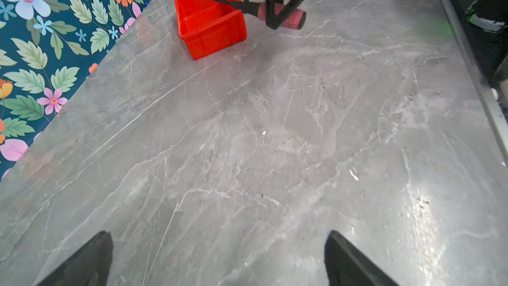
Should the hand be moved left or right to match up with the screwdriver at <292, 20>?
right

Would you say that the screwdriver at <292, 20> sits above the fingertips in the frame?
yes

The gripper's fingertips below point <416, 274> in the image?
no

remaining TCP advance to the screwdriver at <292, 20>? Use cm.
21.8cm

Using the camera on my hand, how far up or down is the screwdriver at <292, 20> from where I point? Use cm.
up 6.8cm

